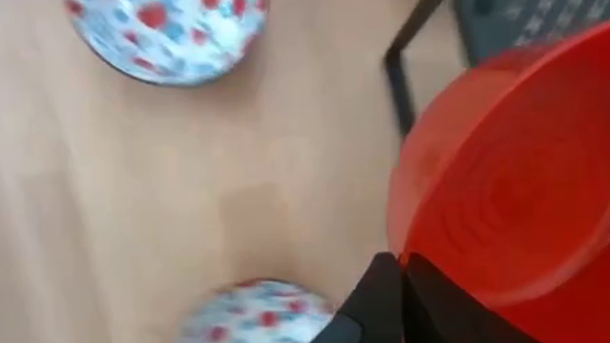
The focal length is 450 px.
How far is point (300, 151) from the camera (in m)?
0.342
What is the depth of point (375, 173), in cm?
35.0
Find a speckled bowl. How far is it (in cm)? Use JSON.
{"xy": [166, 11], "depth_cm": 31.7}
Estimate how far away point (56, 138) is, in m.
0.317
